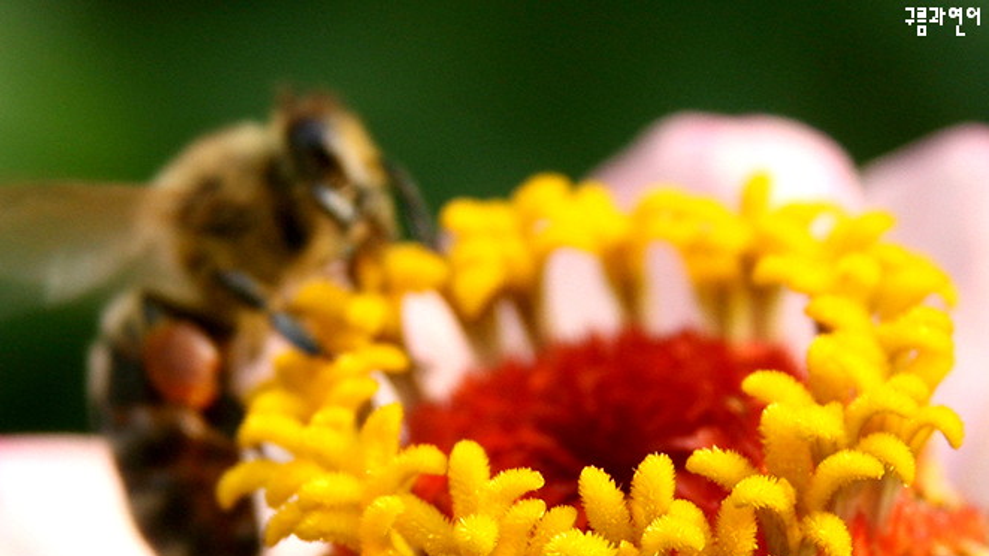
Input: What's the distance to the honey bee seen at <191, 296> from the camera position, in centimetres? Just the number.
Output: 7.3
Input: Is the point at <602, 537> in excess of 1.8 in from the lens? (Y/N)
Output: Y
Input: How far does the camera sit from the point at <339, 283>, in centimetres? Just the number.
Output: 7.4
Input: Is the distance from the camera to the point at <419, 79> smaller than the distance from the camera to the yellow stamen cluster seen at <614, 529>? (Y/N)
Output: N
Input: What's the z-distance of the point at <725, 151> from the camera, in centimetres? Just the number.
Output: 8.8
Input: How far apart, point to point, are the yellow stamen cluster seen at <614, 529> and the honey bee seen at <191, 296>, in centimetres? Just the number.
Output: 1.6
